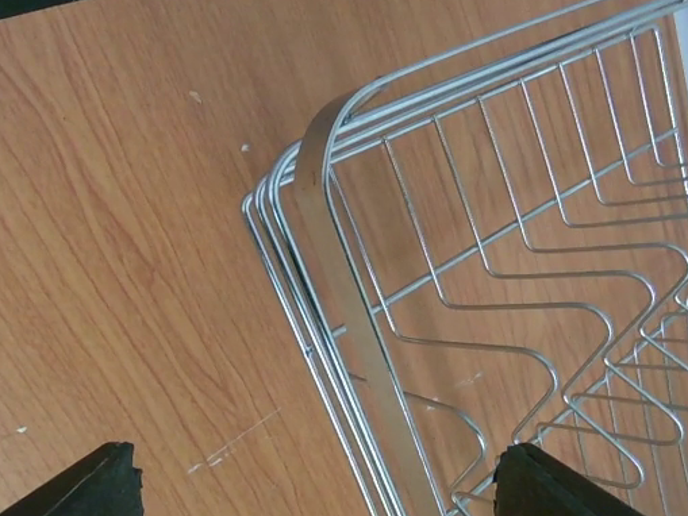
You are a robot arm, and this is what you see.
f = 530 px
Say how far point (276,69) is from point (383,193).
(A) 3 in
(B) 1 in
A
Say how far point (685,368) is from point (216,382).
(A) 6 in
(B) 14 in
B
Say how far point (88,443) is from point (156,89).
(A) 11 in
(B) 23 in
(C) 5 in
C
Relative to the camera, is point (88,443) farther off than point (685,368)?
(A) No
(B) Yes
A
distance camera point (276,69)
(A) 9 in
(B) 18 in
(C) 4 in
A
